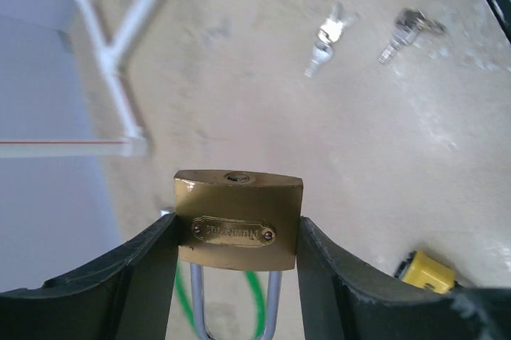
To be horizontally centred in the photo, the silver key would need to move left.
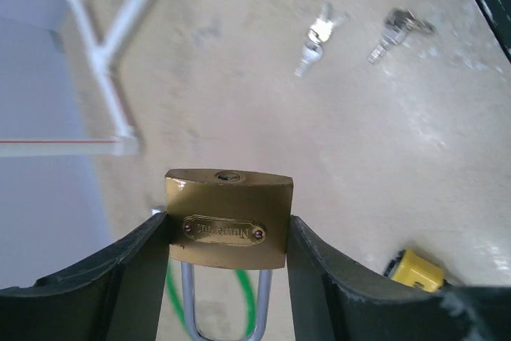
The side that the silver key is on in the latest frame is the right.
